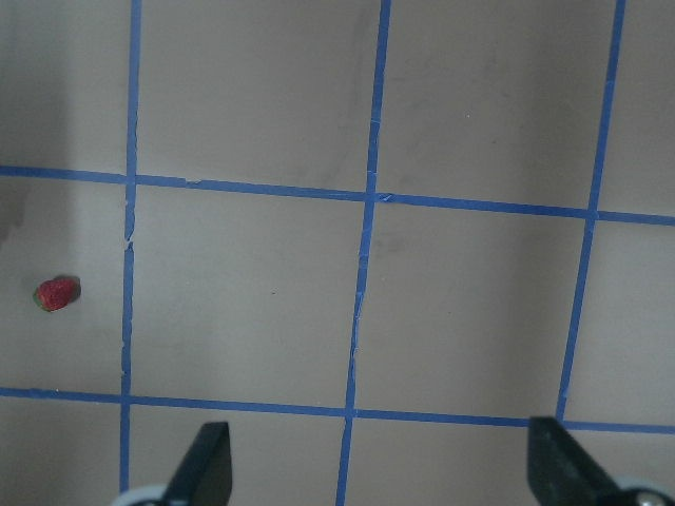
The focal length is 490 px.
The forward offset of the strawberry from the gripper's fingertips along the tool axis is 0.322m.
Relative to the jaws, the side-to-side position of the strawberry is 0.295m to the left.
